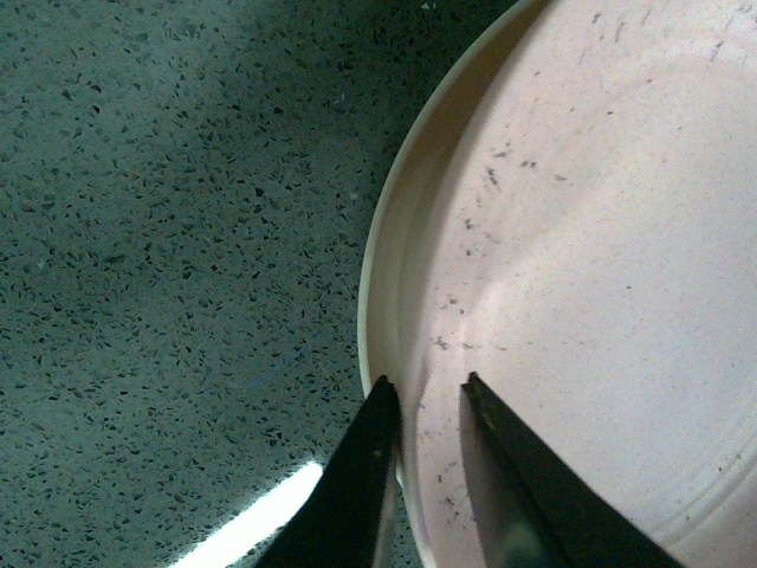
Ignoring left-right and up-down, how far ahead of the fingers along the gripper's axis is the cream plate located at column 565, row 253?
38 millimetres.

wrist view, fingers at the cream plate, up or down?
Up.

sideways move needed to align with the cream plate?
Right 42 millimetres.

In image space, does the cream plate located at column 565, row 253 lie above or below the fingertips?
Above.

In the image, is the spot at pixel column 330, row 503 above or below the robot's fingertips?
Below.

